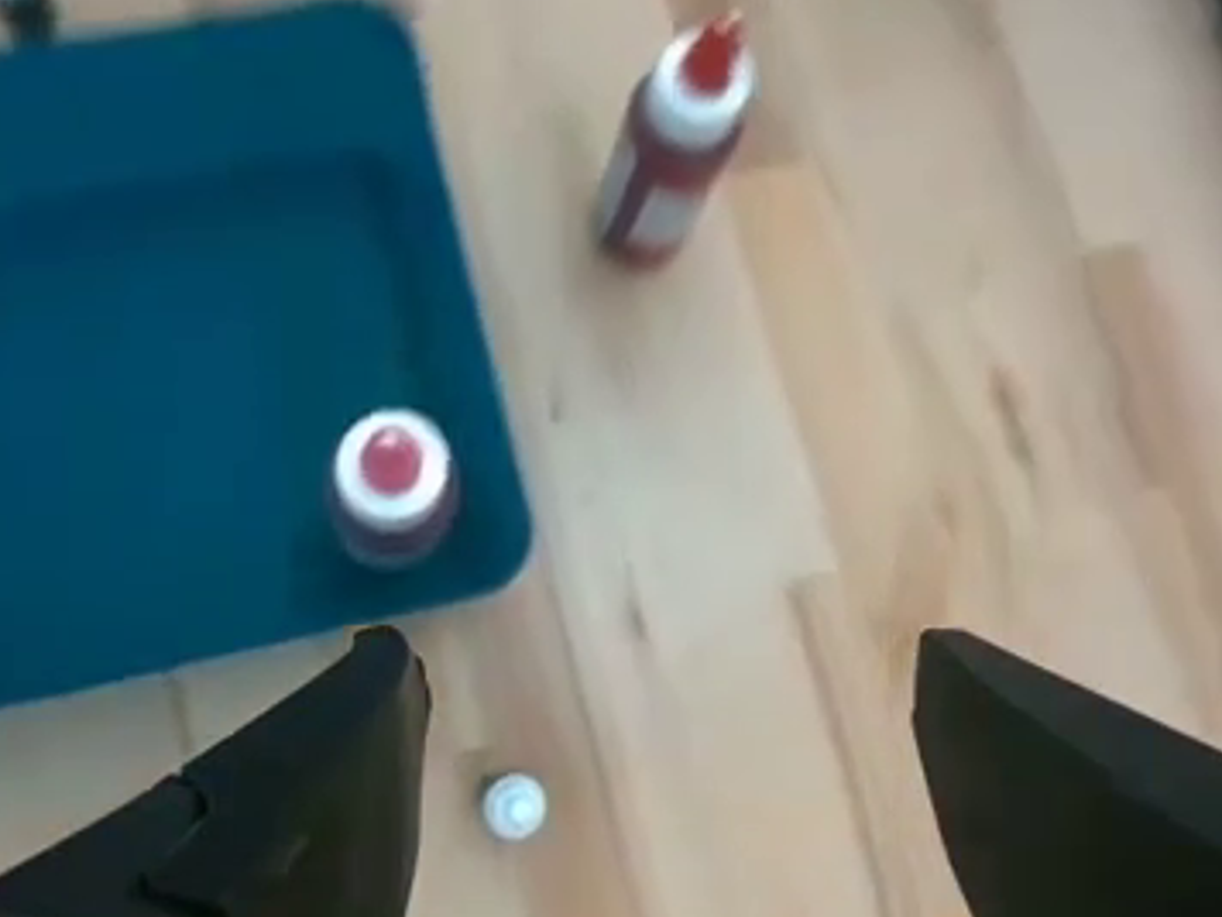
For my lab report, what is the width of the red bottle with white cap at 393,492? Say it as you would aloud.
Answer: Three centimetres.
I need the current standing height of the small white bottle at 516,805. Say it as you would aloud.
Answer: Three centimetres.
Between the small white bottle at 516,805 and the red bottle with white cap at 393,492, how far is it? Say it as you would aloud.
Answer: Twelve centimetres.
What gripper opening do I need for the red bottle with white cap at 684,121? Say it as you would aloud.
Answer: Three centimetres.
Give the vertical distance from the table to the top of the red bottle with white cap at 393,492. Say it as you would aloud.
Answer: Ten centimetres.
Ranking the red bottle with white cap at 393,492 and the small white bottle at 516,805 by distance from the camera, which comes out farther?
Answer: The small white bottle.
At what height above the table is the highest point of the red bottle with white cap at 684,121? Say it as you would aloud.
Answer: Eleven centimetres.
